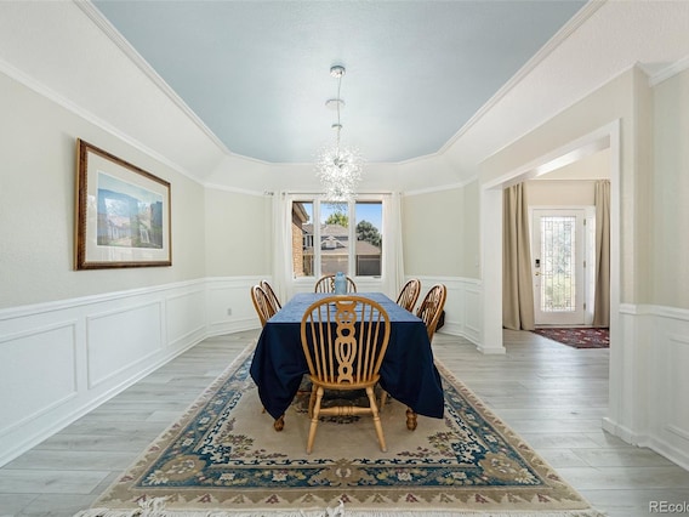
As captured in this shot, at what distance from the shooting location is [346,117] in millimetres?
3395

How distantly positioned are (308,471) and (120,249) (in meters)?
2.47

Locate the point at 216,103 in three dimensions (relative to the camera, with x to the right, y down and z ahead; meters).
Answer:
(-1.24, -1.49, 3.10)

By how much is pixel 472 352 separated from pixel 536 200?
10.4ft

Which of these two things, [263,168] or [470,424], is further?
[263,168]

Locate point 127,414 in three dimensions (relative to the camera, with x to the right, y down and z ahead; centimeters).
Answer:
(-162, 117, 239)

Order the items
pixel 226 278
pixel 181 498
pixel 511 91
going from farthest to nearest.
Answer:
pixel 226 278, pixel 511 91, pixel 181 498

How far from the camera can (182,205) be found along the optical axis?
415 cm

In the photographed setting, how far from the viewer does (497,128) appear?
135 inches

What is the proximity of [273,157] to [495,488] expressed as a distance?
14.4ft

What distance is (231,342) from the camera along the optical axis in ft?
14.5

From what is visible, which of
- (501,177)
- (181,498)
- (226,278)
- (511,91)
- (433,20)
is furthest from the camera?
(226,278)

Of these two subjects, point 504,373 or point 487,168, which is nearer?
point 504,373

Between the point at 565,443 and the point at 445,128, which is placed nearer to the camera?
the point at 565,443

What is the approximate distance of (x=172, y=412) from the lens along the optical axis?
2.42 m

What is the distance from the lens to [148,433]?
2.12m

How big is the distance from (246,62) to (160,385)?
2.87 m

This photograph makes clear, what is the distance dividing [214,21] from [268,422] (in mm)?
2655

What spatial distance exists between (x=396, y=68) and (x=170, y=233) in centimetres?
298

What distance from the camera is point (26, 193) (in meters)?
2.02

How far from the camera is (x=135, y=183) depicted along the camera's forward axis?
121 inches

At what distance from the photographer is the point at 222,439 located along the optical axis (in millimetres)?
2044

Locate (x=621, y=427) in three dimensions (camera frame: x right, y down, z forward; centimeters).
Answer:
(178, 109, 210)
